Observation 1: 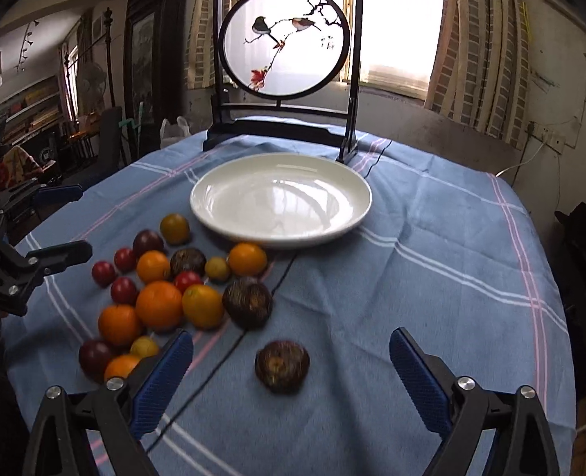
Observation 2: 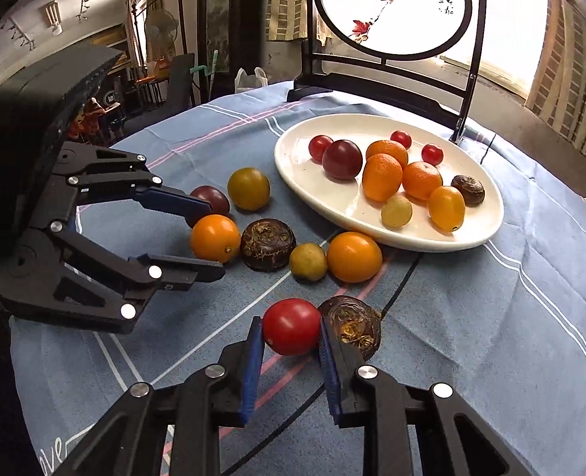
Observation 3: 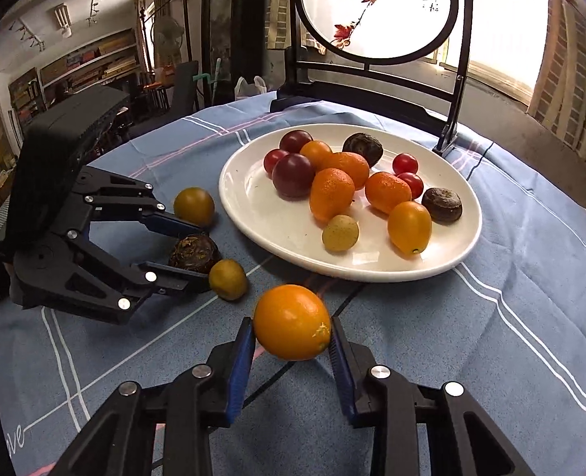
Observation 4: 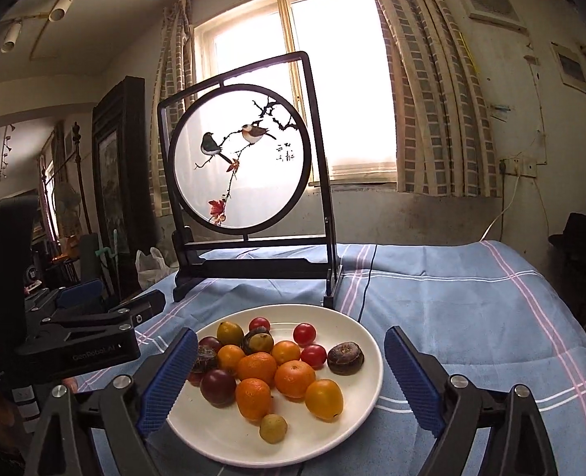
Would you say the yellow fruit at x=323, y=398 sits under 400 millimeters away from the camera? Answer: yep
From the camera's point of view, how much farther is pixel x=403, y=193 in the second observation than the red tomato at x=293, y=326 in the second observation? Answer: ~135 millimeters
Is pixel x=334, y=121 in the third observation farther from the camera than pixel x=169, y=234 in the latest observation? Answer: nope
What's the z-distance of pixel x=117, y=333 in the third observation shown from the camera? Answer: ~143 millimeters
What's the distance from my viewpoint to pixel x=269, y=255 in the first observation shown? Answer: ~280 millimeters
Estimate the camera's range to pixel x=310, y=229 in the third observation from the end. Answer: ~215 millimeters
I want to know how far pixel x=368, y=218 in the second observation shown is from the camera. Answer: ~213 millimeters
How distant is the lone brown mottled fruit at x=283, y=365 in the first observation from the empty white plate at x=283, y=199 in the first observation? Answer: ~259 millimeters
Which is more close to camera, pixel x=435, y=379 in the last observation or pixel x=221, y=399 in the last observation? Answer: pixel x=435, y=379 in the last observation
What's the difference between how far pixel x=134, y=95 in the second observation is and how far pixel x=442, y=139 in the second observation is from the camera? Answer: ~2658 millimeters
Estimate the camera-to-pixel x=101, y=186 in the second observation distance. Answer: ~122 millimeters
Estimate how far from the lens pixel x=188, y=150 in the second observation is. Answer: ~316 millimeters
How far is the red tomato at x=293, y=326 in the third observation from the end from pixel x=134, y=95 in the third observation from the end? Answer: ~4461 millimeters
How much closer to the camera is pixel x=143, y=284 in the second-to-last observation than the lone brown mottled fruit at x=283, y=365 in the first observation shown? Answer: 33 millimeters
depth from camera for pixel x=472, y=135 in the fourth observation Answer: ~693 millimeters
